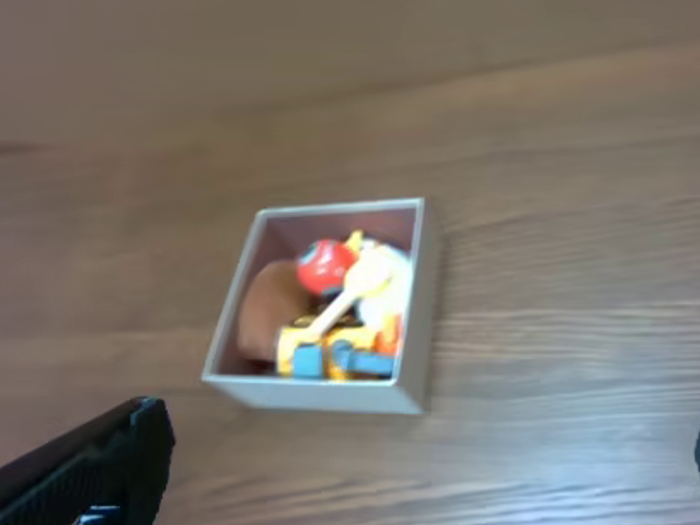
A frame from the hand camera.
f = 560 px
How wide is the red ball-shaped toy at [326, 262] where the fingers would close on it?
about 4.9cm
